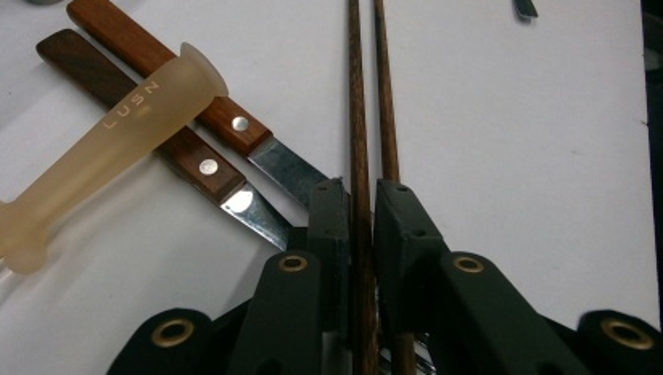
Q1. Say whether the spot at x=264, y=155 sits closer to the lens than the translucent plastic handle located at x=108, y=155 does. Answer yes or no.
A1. No.

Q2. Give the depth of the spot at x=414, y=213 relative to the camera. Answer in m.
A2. 0.080

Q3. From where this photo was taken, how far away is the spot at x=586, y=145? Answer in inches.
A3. 5.8

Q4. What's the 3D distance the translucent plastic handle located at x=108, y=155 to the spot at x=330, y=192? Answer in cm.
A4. 6.5

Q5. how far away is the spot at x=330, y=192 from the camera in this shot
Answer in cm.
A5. 9.3

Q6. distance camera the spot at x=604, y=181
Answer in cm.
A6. 14.0

